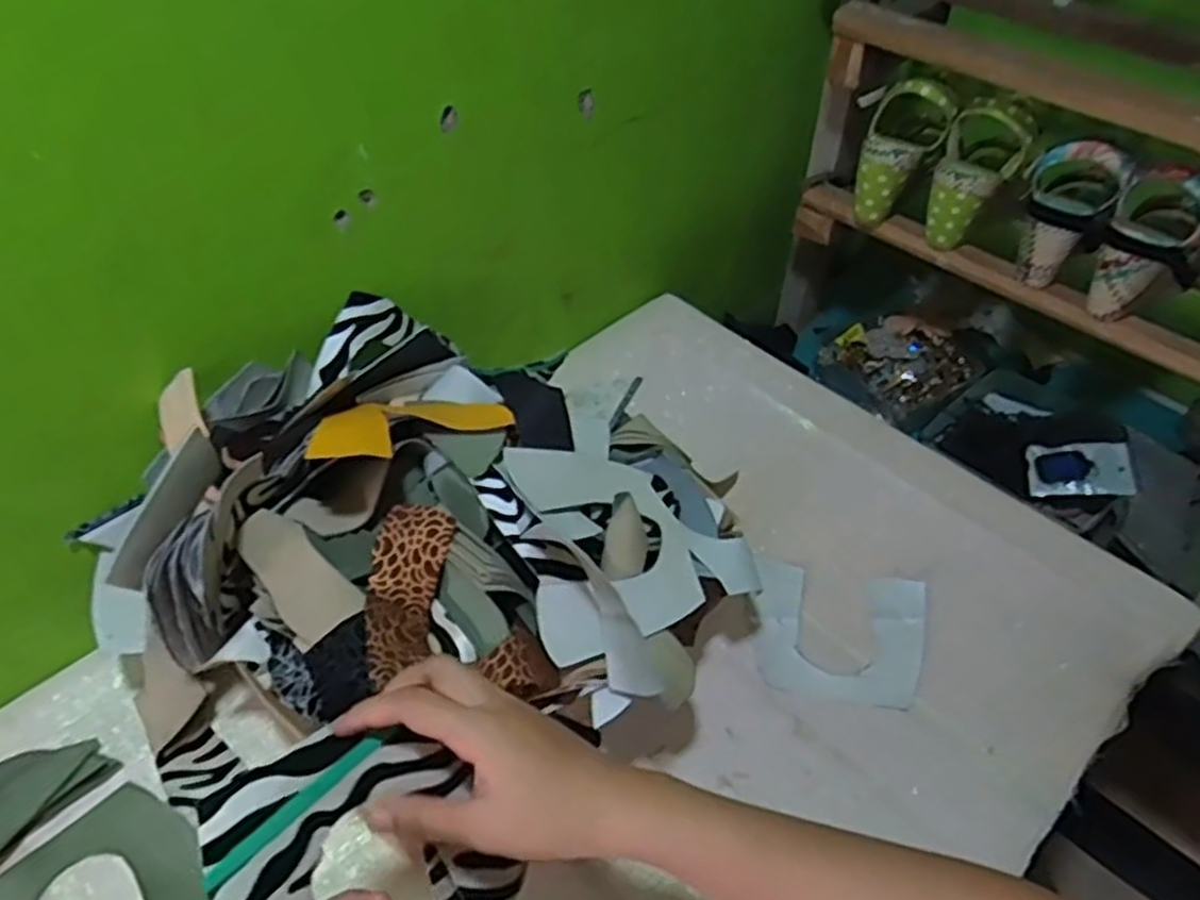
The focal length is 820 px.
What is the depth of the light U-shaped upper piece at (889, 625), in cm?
68.9
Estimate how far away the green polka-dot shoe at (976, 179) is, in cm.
84.5
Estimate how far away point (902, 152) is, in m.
0.839
